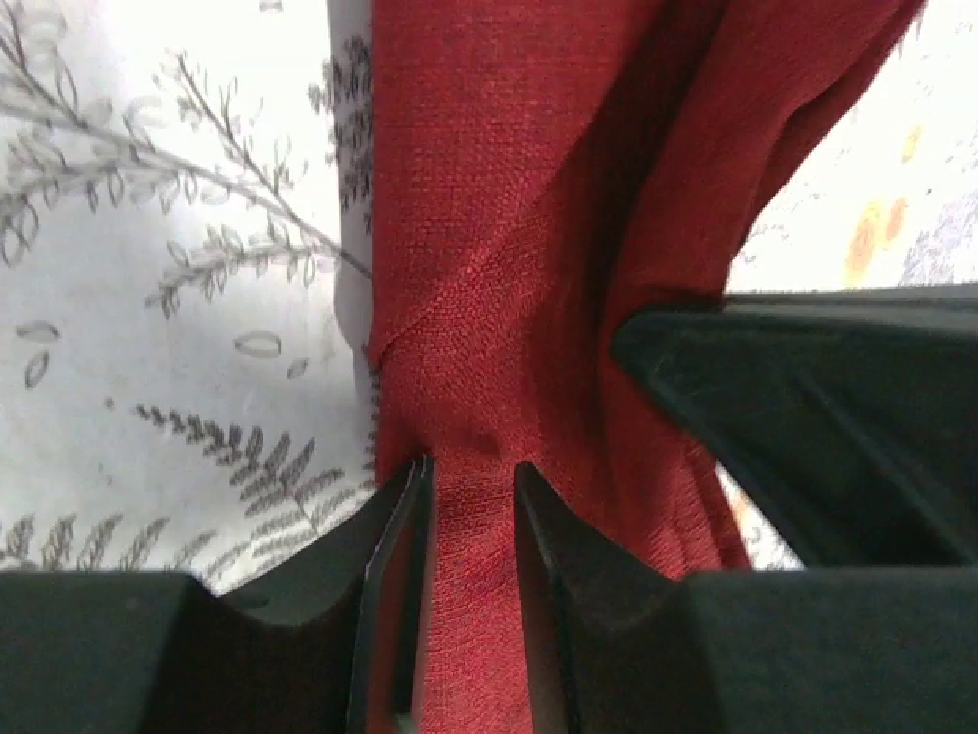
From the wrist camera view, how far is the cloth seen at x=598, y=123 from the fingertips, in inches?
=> 3.0 inches
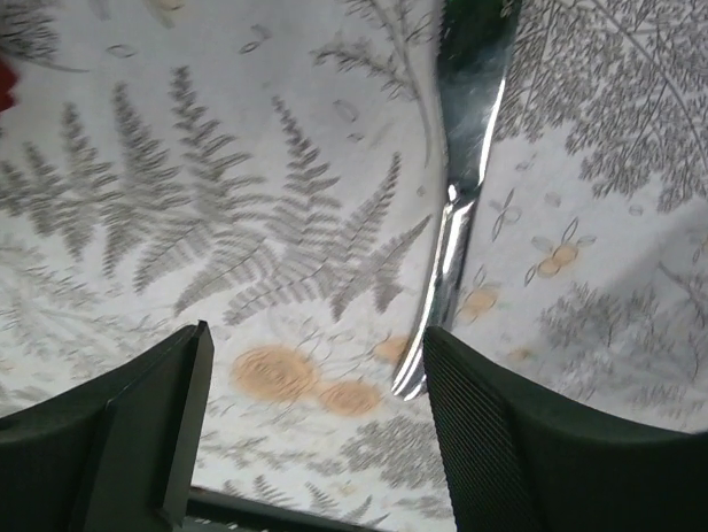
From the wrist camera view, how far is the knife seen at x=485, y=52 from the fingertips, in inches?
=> 3.7 inches
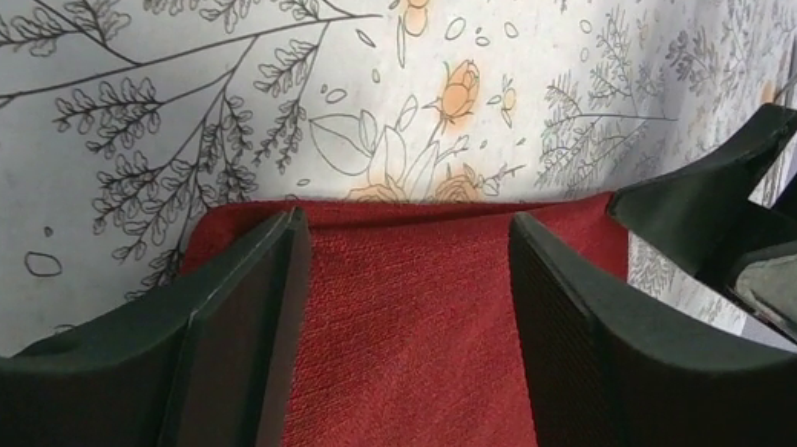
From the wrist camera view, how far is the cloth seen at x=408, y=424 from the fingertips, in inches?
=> 3.6 inches
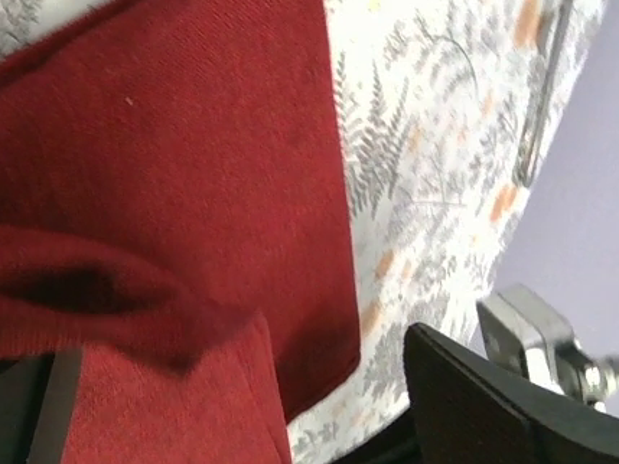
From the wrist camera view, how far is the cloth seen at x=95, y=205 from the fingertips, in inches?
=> 2.1 inches
